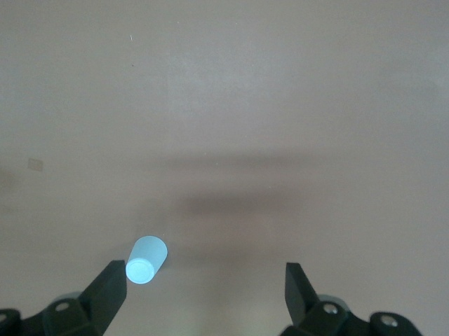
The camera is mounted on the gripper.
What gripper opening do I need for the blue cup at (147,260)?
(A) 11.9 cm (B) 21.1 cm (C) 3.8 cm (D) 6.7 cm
(D) 6.7 cm

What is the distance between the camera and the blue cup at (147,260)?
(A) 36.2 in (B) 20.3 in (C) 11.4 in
(B) 20.3 in

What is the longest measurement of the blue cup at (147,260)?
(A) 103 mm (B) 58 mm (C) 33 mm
(A) 103 mm

